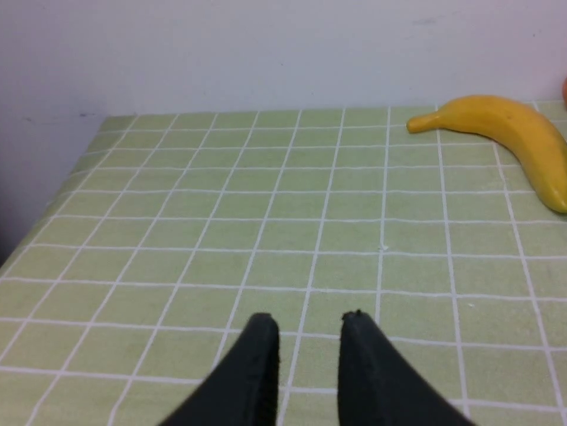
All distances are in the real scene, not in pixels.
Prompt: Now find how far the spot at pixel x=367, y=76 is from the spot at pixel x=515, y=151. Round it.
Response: The straight-line distance between the spot at pixel x=515, y=151 and the spot at pixel x=367, y=76 is 0.18 meters.

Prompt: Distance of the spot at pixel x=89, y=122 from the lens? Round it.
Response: From the lens, the spot at pixel x=89, y=122 is about 0.64 meters away.

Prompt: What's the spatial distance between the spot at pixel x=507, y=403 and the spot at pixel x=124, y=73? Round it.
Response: Straight-line distance, the spot at pixel x=507, y=403 to the spot at pixel x=124, y=73: 0.50 meters.

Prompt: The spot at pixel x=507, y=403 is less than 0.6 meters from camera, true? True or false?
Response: true

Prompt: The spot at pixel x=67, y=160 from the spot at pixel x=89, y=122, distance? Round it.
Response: As the crow flies, the spot at pixel x=67, y=160 to the spot at pixel x=89, y=122 is 0.07 meters.

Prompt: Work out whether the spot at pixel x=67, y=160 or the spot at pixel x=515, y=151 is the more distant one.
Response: Between the spot at pixel x=515, y=151 and the spot at pixel x=67, y=160, the one that lies farther from the camera is the spot at pixel x=67, y=160.

